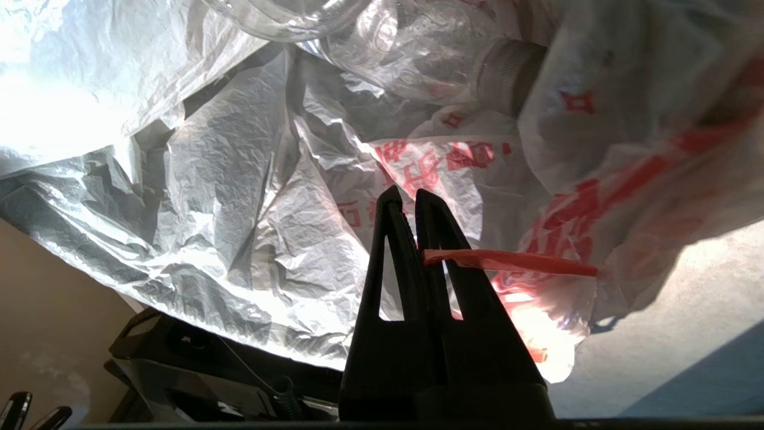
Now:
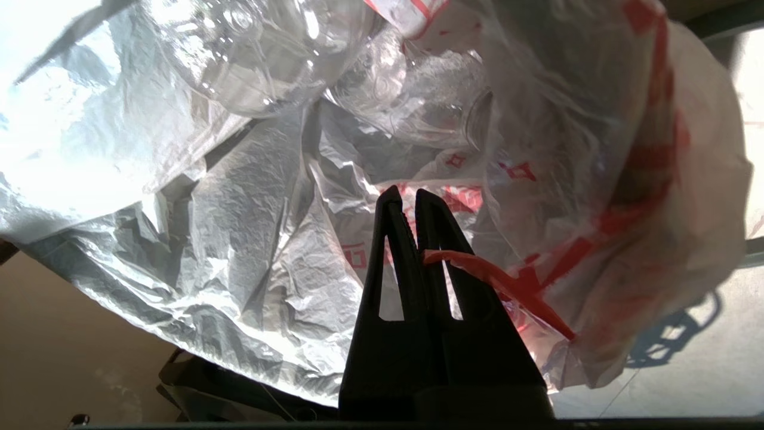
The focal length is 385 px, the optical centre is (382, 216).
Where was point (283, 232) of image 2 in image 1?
[269, 188]
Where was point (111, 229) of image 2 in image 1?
[79, 175]
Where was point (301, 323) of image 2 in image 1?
[293, 282]
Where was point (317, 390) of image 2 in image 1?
[310, 350]
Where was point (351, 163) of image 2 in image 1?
[339, 121]
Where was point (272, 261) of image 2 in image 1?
[257, 219]
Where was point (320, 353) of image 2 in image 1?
[314, 313]
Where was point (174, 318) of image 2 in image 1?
[151, 277]
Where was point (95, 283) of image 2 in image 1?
[58, 236]
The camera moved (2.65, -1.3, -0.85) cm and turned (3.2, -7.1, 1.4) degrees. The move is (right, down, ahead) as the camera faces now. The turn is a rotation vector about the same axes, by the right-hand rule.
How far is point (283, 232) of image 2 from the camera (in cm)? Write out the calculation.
Same point in image 1: (269, 188)
Lens distortion: small
Corrected for the turn = (269, 188) rotated by (-3.2, 7.1, -1.4) degrees = (319, 212)
Disparity in x = 319 - 283 = 36 px
Pixels from centre = 319 - 382 = -63 px
Depth = (focal length * move right - pixels from centre * move ahead) / disparity = (385 * 2.65 - (-63) * (-0.85)) / 36 = (1020.25 - 53.55) / 36 = 966.7 / 36 = 26.9 cm
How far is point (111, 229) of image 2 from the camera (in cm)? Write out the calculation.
Same point in image 1: (79, 175)
Lens distortion: small
Corrected for the turn = (79, 175) rotated by (-3.2, 7.1, -1.4) degrees = (150, 205)
Disparity in x = 150 - 111 = 39 px
Pixels from centre = 150 - 382 = -232 px
Depth = (focal length * move right - pixels from centre * move ahead) / disparity = (385 * 2.65 - (-232) * (-0.85)) / 39 = (1020.25 - 197.2) / 39 = 823.05 / 39 = 21.1 cm
